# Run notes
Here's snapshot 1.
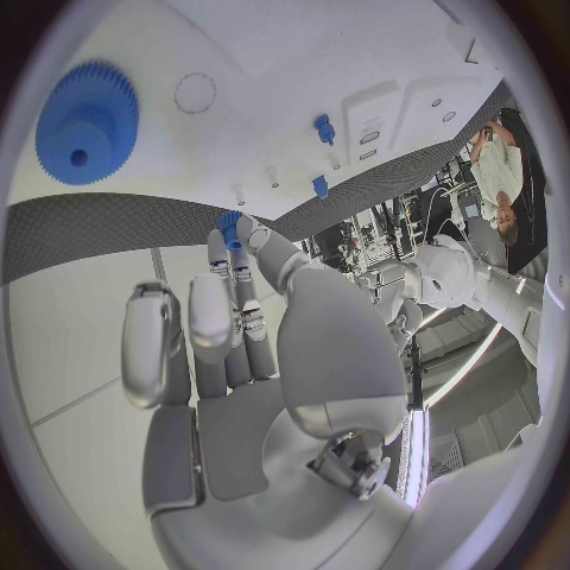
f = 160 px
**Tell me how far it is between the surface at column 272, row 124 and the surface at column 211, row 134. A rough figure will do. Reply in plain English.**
My estimate is 5 centimetres.

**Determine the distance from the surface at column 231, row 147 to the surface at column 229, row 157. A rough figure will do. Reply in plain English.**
Somewhere around 1 centimetre.

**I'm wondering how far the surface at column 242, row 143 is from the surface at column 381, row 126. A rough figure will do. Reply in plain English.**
15 centimetres or so.

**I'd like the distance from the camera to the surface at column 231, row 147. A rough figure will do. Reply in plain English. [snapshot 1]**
I'd say 11 centimetres.

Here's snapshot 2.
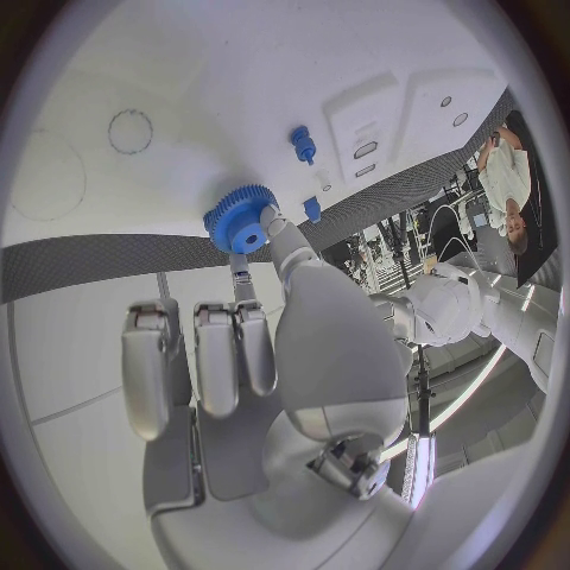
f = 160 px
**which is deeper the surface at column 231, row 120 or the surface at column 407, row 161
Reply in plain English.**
It would be the surface at column 407, row 161.

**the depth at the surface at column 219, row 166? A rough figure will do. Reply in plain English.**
It's about 10 centimetres away.

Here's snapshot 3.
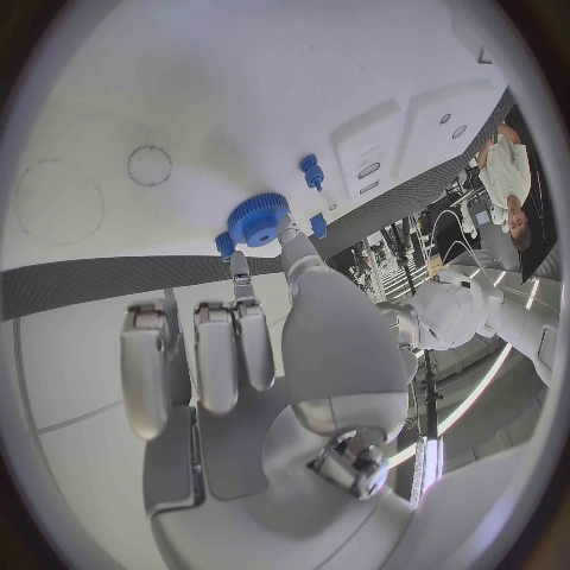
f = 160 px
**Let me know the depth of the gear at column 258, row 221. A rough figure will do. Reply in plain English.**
Depth: 14 centimetres.

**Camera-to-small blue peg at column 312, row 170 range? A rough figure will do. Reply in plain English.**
Maybe 11 centimetres.

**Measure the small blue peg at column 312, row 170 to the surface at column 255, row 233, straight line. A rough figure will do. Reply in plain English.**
approx 7 centimetres

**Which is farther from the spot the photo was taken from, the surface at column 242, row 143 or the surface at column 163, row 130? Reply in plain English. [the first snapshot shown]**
The surface at column 242, row 143 is further away.

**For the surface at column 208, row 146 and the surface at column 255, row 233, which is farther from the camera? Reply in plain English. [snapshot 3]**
The surface at column 255, row 233 is farther.

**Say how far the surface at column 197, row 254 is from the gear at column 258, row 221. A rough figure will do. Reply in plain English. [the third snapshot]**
It's about 9 centimetres.

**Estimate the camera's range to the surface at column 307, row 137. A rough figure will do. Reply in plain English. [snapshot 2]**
That's 9 centimetres.

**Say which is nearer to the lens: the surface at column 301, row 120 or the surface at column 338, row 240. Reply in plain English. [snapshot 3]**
The surface at column 301, row 120 is the nearer one.

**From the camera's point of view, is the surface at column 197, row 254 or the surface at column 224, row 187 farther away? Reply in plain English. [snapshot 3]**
Probably the surface at column 197, row 254.

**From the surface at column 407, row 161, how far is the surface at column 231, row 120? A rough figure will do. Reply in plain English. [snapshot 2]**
That's roughly 22 centimetres.

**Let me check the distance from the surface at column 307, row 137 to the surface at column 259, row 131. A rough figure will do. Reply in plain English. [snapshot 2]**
Roughly 3 centimetres.

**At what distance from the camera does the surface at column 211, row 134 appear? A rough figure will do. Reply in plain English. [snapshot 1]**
9 centimetres, roughly.

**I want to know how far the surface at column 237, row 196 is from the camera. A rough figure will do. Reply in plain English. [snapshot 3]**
About 12 centimetres from the camera.

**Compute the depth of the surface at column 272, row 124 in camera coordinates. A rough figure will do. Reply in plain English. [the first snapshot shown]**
That's 10 centimetres.

